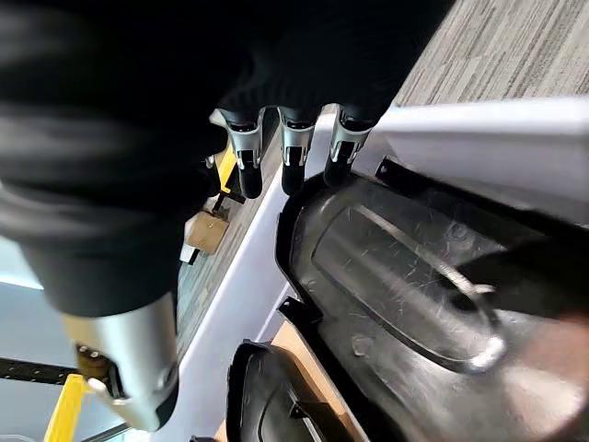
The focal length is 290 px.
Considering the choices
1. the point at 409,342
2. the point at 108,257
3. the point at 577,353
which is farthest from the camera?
the point at 409,342

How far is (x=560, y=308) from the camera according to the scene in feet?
0.54

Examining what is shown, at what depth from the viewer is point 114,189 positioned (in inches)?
2.12

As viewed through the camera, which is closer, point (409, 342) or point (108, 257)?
point (108, 257)

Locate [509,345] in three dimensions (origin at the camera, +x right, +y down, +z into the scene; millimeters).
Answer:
(138, 67, 175)

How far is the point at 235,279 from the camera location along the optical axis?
39.4cm

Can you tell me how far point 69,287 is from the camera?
0.208ft

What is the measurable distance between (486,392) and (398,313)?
0.230 feet

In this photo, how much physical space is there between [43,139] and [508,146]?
25.1 cm

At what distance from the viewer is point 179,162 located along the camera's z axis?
0.06 metres

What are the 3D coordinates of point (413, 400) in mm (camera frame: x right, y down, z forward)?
(91, 113, 200)

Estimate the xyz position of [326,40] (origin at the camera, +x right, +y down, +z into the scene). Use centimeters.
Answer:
(1.0, -4.2, 6.3)

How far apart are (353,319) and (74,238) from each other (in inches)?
9.28

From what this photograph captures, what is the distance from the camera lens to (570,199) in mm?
200

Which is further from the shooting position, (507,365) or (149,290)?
(507,365)

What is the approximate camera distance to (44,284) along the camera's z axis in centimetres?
6.4

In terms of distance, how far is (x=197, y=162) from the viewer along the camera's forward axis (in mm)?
62

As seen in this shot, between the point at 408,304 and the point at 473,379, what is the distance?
61 mm

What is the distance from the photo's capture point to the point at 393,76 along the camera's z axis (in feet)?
0.26

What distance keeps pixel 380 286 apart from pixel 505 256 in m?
0.09

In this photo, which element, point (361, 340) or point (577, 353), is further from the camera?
point (361, 340)

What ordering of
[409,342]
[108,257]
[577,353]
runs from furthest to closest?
[409,342], [577,353], [108,257]
